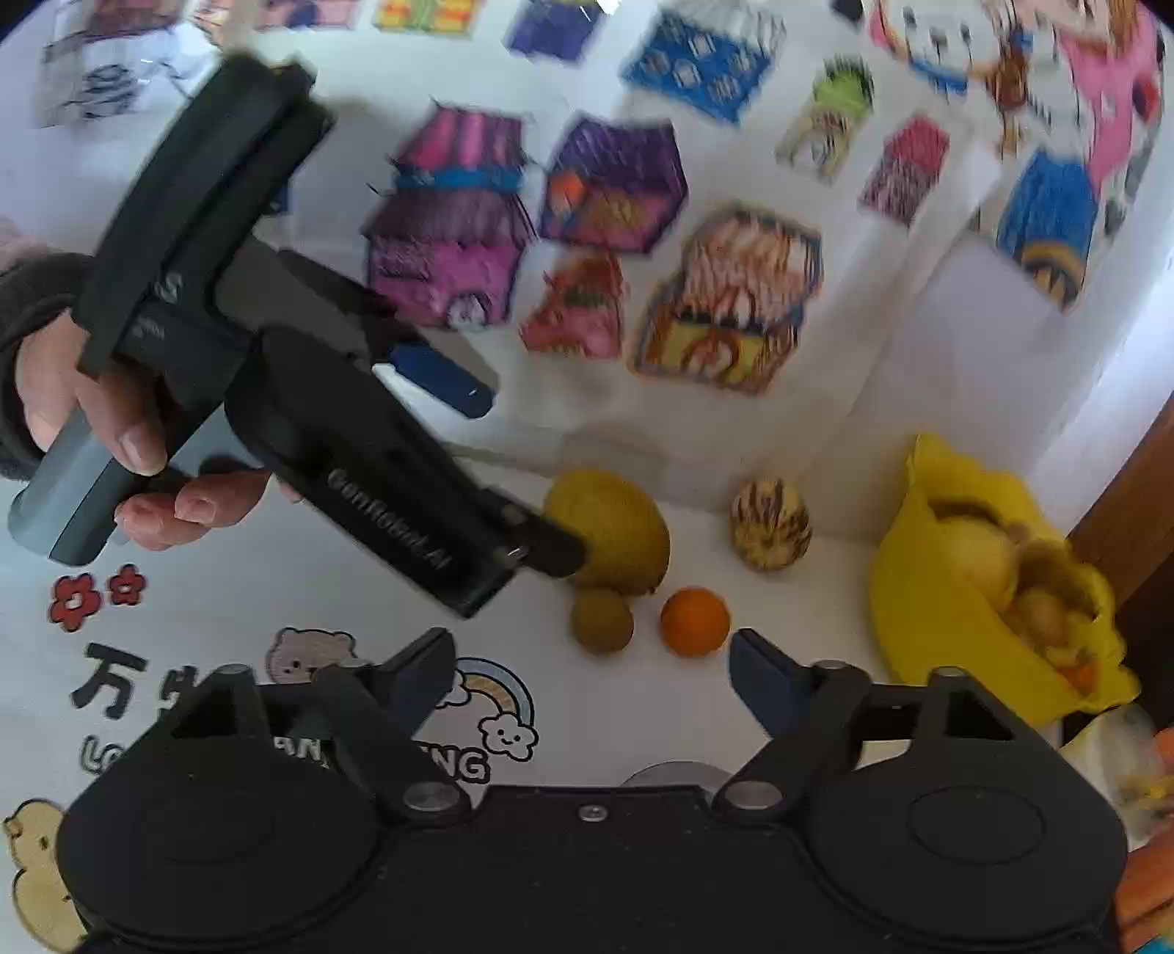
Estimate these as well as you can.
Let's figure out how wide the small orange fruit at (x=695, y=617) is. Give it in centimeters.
3.4 cm.
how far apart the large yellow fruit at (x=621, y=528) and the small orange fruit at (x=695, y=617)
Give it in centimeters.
5.5 cm.
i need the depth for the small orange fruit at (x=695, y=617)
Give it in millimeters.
250 mm.
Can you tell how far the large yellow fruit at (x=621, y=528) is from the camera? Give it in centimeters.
24.5 cm.
